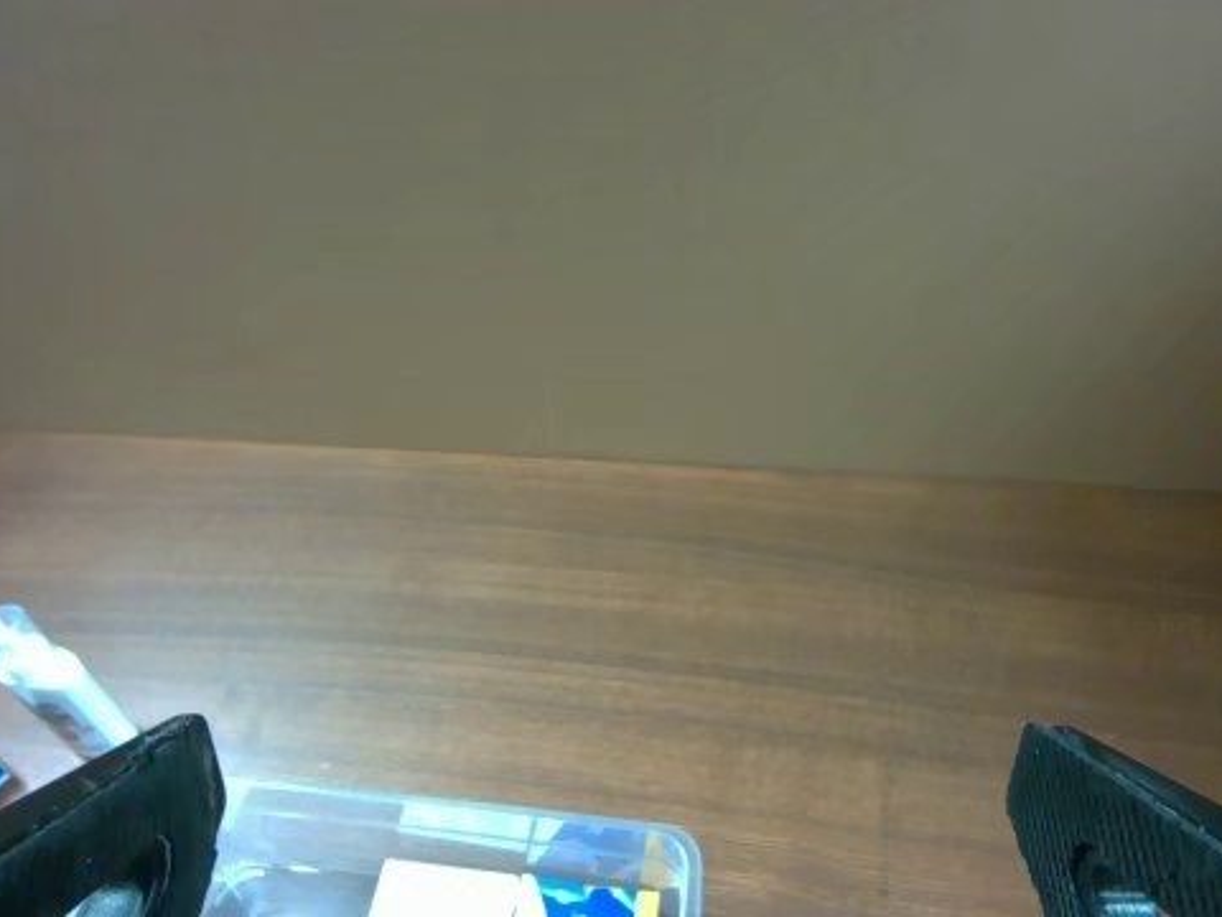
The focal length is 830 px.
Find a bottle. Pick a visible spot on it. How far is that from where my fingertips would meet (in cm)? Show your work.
Where the fingertips would meet: at (634, 759), depth ≈ 9.5 cm
Bottle: at (42, 671), depth ≈ 52.2 cm
Ahead = object depth − fingertip depth = 52.2 − 9.5 = 42.7 cm
Right of the fingertips ≈ -37.9 cm
Down from the fingertips ≈ 10.3 cm
Straight-line distance = √(ahead² + right² + down²) = √(42.7² + (-37.9)² + 10.3²) = 58.0 cm
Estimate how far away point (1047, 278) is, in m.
0.611
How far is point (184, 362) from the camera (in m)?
0.790
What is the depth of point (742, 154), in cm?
57.8
